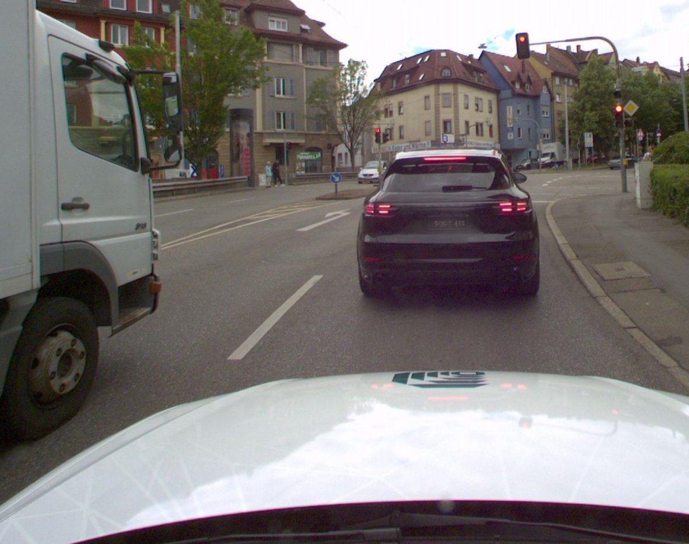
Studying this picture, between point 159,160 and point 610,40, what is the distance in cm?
1866

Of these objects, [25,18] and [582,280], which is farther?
[582,280]

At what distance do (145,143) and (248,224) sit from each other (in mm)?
9765

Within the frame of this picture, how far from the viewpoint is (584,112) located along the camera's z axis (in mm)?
59292

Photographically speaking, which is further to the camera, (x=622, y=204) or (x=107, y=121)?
(x=622, y=204)

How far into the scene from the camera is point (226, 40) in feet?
101

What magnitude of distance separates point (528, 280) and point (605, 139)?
60328mm

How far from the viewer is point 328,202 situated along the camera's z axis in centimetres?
2008

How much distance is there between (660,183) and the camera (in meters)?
10.1

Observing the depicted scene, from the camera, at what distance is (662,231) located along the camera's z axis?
868 centimetres

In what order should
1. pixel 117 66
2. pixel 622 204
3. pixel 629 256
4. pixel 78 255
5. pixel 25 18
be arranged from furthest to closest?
pixel 622 204 > pixel 629 256 > pixel 117 66 > pixel 78 255 > pixel 25 18

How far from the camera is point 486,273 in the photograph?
18.3ft

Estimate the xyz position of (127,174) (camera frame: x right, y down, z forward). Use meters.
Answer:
(-1.55, -0.72, 4.35)

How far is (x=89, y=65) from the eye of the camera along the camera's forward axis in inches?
144

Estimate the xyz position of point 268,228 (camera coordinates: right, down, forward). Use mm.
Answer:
(-1591, -987, 12916)

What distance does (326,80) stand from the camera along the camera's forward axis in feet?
165

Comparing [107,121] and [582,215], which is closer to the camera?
[107,121]

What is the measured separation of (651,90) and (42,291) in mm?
77843

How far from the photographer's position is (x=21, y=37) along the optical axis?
3270mm

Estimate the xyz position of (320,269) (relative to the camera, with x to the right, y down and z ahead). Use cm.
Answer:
(-29, -6, 814)

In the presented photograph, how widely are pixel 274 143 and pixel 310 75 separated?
7.93 meters

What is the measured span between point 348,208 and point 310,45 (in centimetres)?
4312

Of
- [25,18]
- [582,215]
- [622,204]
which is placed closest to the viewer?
[25,18]
